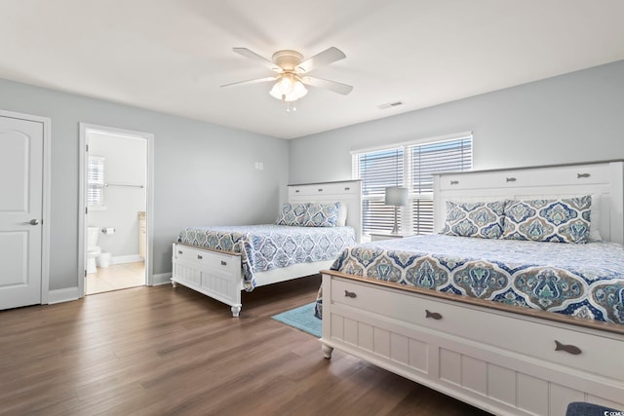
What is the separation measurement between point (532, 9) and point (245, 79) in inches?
95.8

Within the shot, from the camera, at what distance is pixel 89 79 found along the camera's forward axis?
10.5ft

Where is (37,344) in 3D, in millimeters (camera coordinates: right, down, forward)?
(-2132, 1060, 2436)

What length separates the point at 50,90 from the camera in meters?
3.49

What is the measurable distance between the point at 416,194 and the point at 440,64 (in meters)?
1.81

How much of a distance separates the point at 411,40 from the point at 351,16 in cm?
60

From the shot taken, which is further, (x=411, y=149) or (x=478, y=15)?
(x=411, y=149)

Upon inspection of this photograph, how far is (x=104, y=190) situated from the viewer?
573 centimetres

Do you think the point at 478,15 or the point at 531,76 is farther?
the point at 531,76

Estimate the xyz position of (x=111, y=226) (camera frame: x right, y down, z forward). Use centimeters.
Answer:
(-370, 34, 579)

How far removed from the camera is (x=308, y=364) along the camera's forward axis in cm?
217

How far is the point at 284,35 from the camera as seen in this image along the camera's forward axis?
237 centimetres

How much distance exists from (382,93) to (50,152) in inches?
149

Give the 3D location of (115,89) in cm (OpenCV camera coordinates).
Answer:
(-217, -132, 347)

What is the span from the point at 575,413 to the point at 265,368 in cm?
171

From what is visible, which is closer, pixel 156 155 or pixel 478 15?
pixel 478 15

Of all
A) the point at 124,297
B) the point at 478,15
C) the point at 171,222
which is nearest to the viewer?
the point at 478,15

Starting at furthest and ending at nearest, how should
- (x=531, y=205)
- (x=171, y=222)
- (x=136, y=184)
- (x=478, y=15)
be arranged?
(x=136, y=184) → (x=171, y=222) → (x=531, y=205) → (x=478, y=15)

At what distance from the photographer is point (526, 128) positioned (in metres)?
3.35

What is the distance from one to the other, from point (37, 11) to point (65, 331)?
8.07 ft

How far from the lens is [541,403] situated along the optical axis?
1375 millimetres

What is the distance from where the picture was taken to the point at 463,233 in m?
3.03

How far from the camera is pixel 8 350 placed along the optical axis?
234 cm
